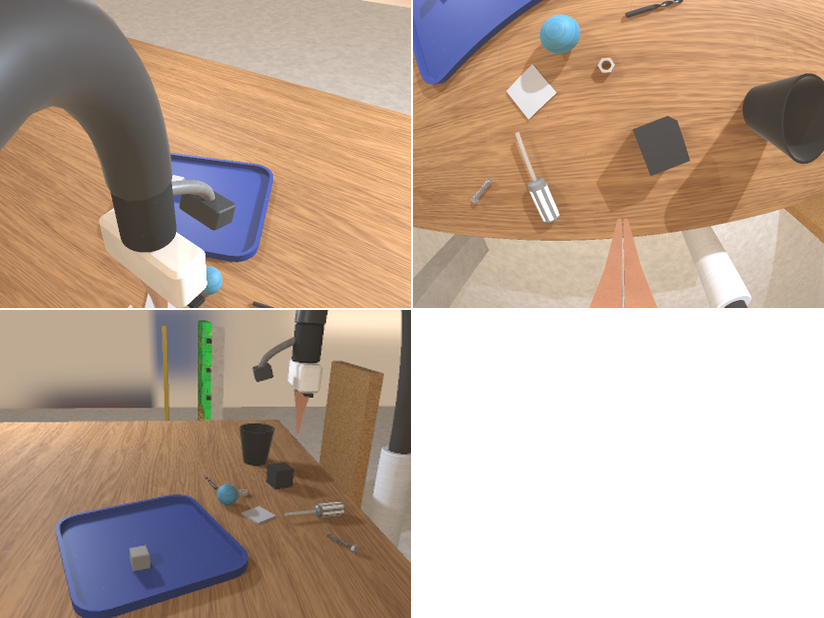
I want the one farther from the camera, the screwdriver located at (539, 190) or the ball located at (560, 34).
screwdriver
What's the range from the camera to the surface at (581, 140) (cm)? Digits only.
24.6
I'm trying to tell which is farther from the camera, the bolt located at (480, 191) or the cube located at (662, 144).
bolt
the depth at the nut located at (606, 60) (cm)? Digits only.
21.4
